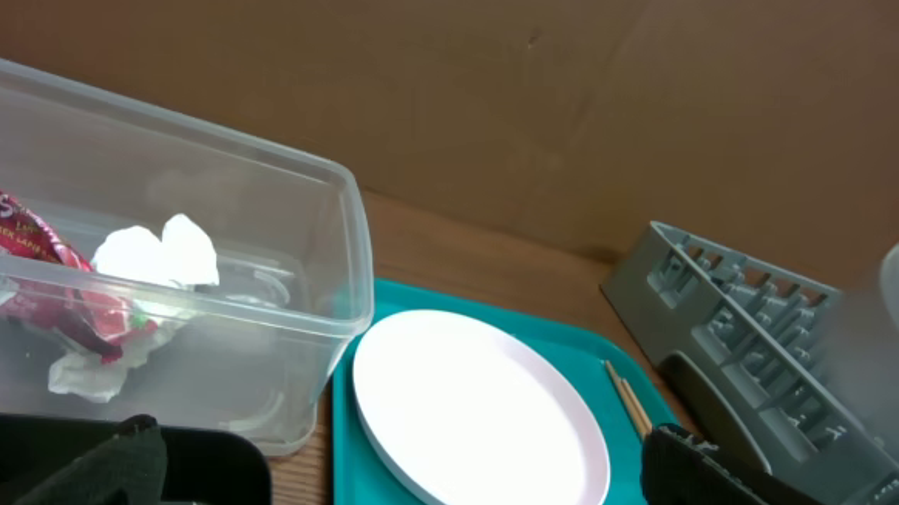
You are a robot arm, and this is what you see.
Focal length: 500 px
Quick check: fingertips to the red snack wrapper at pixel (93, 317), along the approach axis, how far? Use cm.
10.0
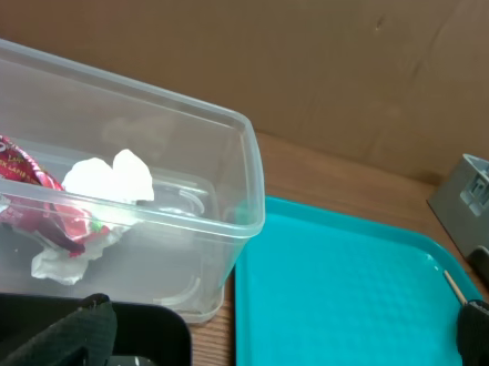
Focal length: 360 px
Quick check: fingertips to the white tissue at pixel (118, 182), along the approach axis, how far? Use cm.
21.4
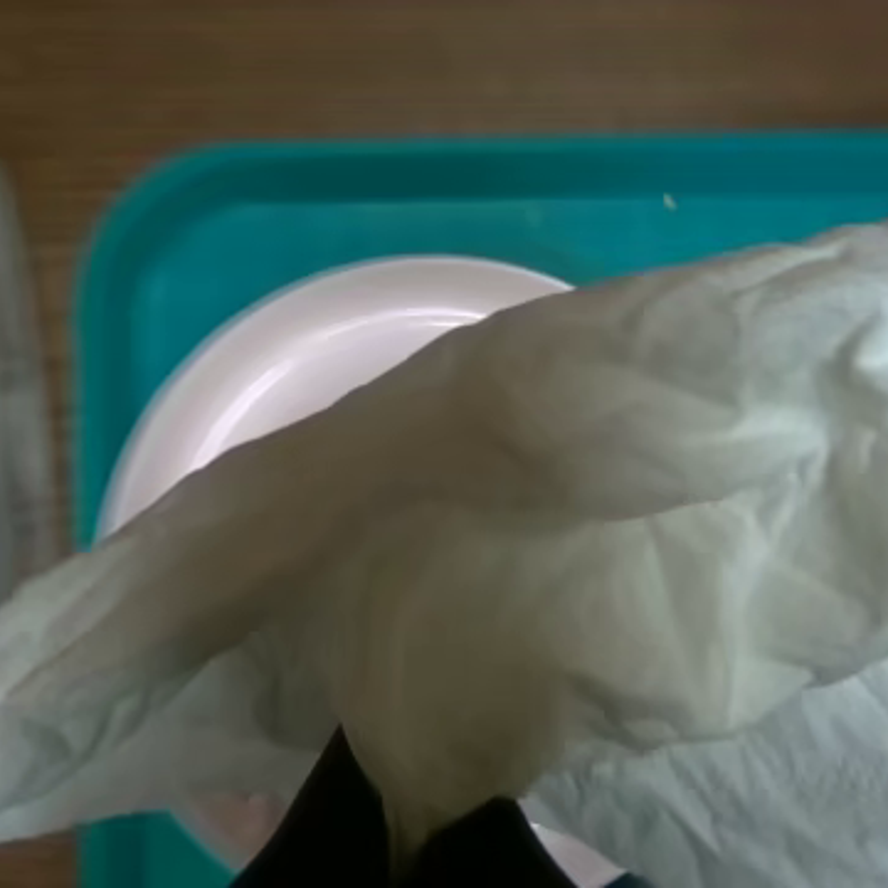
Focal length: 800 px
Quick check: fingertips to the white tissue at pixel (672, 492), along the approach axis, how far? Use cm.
1.8
